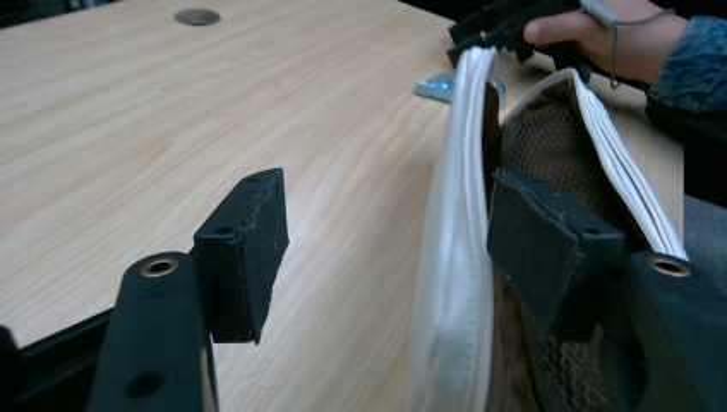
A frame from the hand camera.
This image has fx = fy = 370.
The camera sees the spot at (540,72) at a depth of 0.438 meters.
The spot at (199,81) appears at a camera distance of 0.336 meters.
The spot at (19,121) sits 0.271 meters from the camera.
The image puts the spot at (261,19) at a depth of 0.437 meters.
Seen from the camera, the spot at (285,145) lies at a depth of 0.291 meters.
